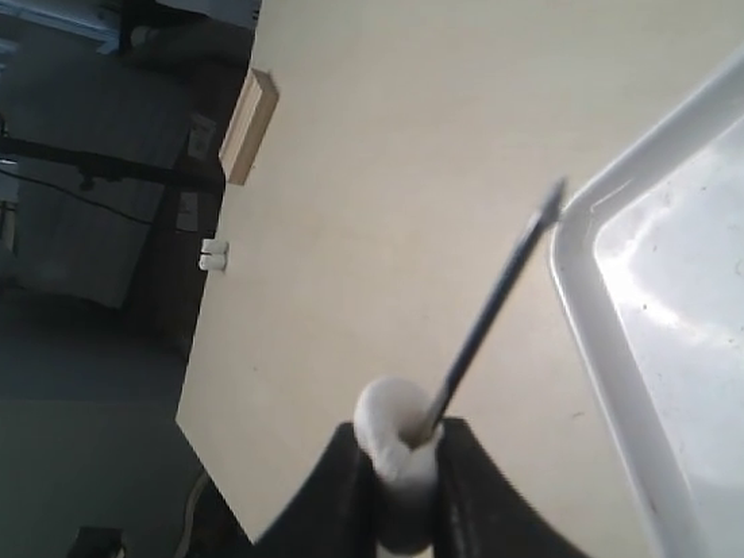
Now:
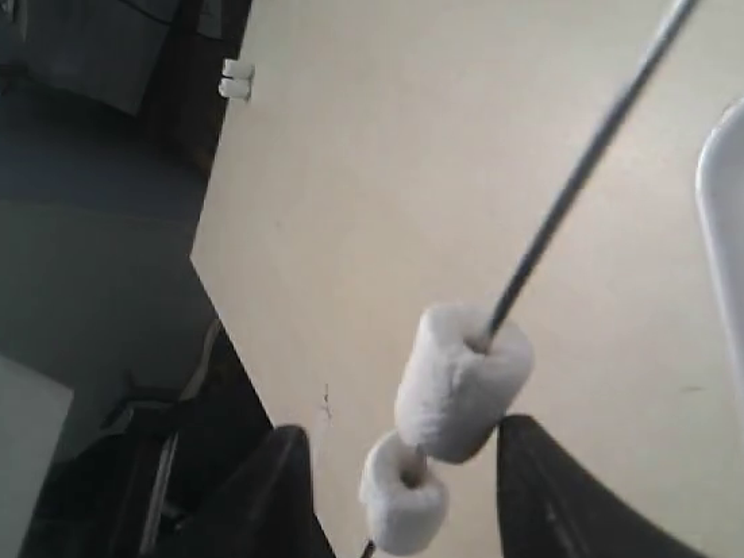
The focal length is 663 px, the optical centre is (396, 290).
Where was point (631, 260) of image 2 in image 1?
[523, 327]
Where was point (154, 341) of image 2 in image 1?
[142, 526]
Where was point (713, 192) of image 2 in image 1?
[562, 265]
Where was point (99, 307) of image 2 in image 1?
[85, 497]
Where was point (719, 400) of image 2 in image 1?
[595, 416]
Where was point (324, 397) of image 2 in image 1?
hidden
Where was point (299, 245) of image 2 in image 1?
[276, 381]
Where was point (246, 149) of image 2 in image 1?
[225, 311]
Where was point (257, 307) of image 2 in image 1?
[242, 448]
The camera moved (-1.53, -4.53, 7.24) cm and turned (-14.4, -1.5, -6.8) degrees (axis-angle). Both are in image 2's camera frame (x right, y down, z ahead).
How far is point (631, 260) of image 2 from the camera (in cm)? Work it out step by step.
In image 1: (523, 327)
Lens distortion: small
Corrected for the turn = (523, 327) rotated by (14.4, 1.5, 6.8) degrees = (548, 175)
Parallax in y = 175 − 260 = -85 px
Pixels from centre = 175 − 290 = -115 px
Depth = (focal length × move down − pixels from centre × move ahead) ÷ parallax = (663 × (-4.53) − (-115) × 7.24) ÷ (-85) = (-3003.39 − (-832.6)) ÷ (-85) = -2170.79 ÷ (-85) = 25.5 cm
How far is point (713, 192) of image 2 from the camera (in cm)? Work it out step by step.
In image 1: (562, 265)
Lens distortion: small
Corrected for the turn = (562, 265) rotated by (14.4, 1.5, 6.8) degrees = (600, 115)
Parallax in x = 600 − 713 = -113 px
Pixels from centre = 600 − 396 = 204 px
Depth = (focal length × move right − pixels from centre × move ahead) ÷ parallax = (663 × (-1.53) − 204 × 7.24) ÷ (-113) = (-1014.39 − 1476.96) ÷ (-113) = -2491.35 ÷ (-113) = 22.0 cm
